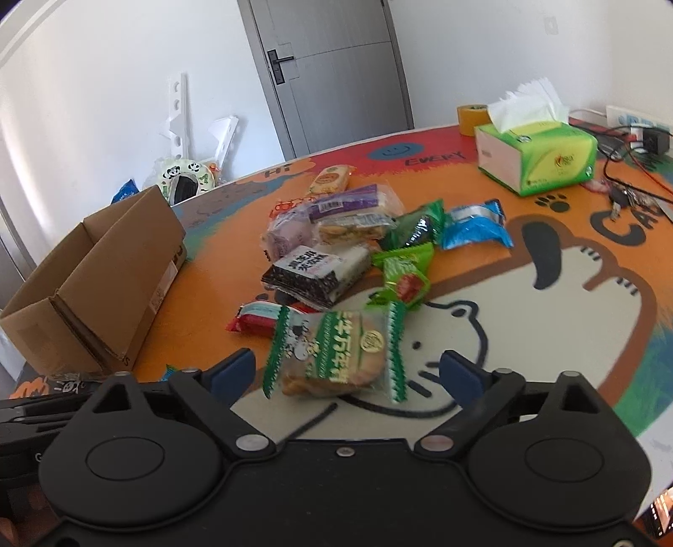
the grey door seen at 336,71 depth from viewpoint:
1.585 m
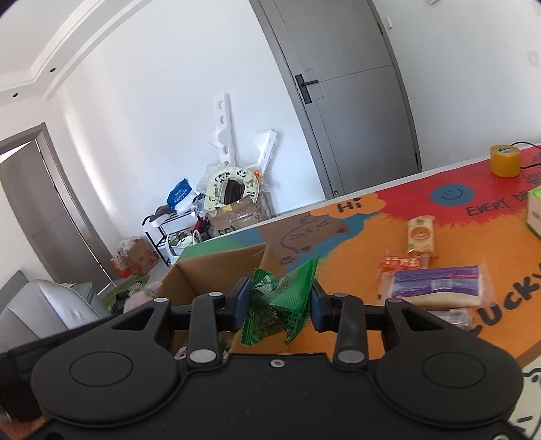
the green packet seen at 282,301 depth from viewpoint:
0.118 m
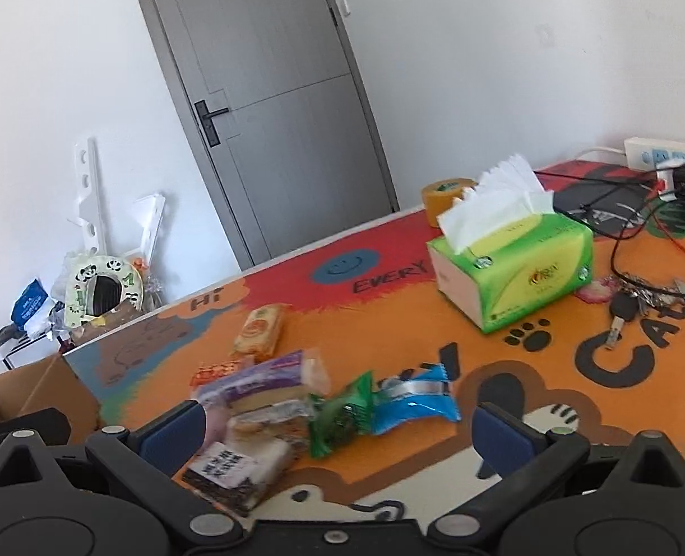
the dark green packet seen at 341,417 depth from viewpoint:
0.266 m
